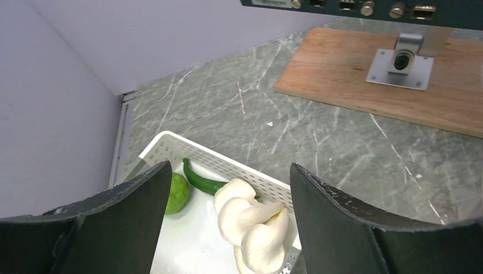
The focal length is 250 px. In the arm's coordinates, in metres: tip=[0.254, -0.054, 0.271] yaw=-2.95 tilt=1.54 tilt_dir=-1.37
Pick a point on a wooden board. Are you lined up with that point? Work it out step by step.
Wooden board: pixel (324, 75)
Spot straight below the gripper: (274, 248)
Gap right in the image ~ 0.125 m
Gap up in the image ~ 0.343 m
Image right, in the arm's axes = (cos(yaw), sin(yaw)) = (cos(-2.95), sin(-2.95)) = (-0.982, -0.190)
Image up, in the arm's axes = (-sin(yaw), cos(yaw)) = (0.190, -0.982)
Move = gap right * image right + gap up * image up = 0.125 * (-0.982, -0.190) + 0.343 * (0.190, -0.982) = (-0.058, -0.361) m
New position = tip + move = (0.254, -0.054) + (-0.058, -0.361) = (0.196, -0.415) m
Distance to move = sqrt((-0.058)**2 + (-0.361)**2) = 0.366 m
Lined up (within 0.02 m)? 0.366 >= 0.02, so no
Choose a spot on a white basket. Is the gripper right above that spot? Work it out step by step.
White basket: pixel (193, 250)
Spot straight below the gripper: (274, 248)
Gap right in the image ~ -0.133 m
Gap up in the image ~ 0.017 m
Image right, in the arm's axes = (cos(yaw), sin(yaw)) = (cos(-2.95), sin(-2.95)) = (-0.982, -0.190)
Image up, in the arm's axes = (-sin(yaw), cos(yaw)) = (0.190, -0.982)
Move = gap right * image right + gap up * image up = -0.133 * (-0.982, -0.190) + 0.017 * (0.190, -0.982) = (0.134, 0.009) m
New position = tip + move = (0.254, -0.054) + (0.134, 0.009) = (0.388, -0.045) m
Distance to move = sqrt(0.134**2 + 0.009**2) = 0.134 m
Lined up (within 0.02 m)? 0.134 >= 0.02, so no
